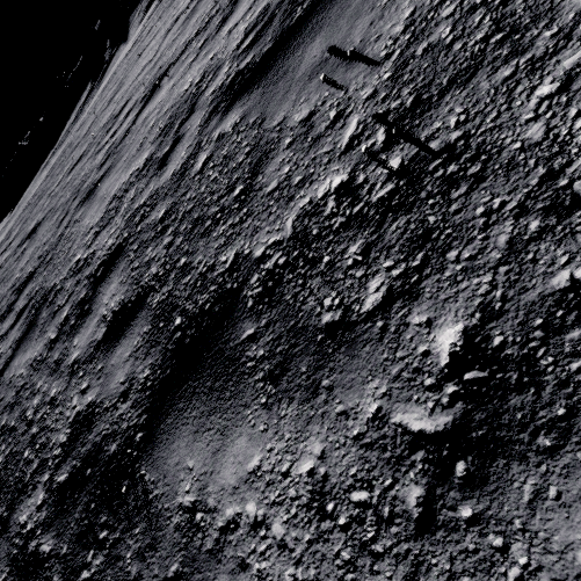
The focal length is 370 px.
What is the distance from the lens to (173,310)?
2.45 m

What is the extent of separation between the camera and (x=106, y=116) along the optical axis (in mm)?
9546

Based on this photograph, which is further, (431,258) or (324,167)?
(324,167)

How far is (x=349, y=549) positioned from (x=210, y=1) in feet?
26.1

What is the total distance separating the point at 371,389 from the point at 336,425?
0.60 feet

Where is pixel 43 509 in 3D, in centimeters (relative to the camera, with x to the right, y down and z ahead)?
(-173, 154, 245)

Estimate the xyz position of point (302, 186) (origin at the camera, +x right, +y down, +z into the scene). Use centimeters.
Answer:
(6, -56, 210)

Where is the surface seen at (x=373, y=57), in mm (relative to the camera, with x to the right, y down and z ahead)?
(459, -1276, 2181)

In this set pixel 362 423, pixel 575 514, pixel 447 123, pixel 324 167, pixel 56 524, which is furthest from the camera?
pixel 56 524

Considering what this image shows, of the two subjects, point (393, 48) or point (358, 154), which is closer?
point (358, 154)

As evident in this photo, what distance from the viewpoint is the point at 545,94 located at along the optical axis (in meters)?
1.35

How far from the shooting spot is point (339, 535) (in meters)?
1.11

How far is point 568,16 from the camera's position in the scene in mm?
1431

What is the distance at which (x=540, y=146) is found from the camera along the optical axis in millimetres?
1268

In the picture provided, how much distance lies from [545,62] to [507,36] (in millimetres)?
269

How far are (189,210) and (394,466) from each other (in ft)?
8.08

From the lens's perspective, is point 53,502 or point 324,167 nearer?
point 324,167

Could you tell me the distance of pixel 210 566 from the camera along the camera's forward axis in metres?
1.37

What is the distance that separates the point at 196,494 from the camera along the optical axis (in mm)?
1584

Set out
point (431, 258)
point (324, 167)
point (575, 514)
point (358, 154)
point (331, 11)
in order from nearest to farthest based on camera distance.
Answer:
point (575, 514) < point (431, 258) < point (358, 154) < point (324, 167) < point (331, 11)

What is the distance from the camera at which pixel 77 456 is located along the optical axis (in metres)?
2.46

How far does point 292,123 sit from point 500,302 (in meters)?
1.84

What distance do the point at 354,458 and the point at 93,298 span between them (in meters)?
3.26
